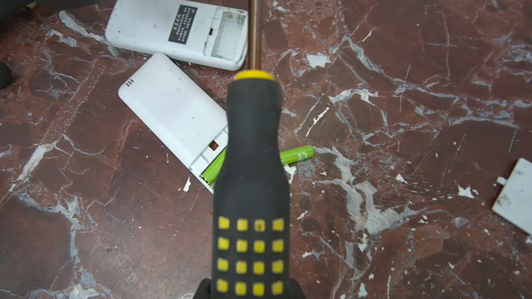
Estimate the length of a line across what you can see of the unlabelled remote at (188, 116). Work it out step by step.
Real size ≈ 5.2 cm
Endpoints: (162, 142), (210, 97)
Apparent size = √((210 - 162)² + (142 - 97)²) = 66 px
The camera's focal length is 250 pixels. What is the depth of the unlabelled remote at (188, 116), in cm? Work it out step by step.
Depth = focal length × real size / apparent size = 250 × 5.2 / 66 = 19.7 cm
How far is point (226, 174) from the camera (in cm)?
7.1
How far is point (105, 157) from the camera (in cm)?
22.2
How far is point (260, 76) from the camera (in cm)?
7.7
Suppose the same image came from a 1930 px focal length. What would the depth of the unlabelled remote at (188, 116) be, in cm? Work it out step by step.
Depth = focal length × real size / apparent size = 1930 × 5.2 / 66 = 152.1 cm
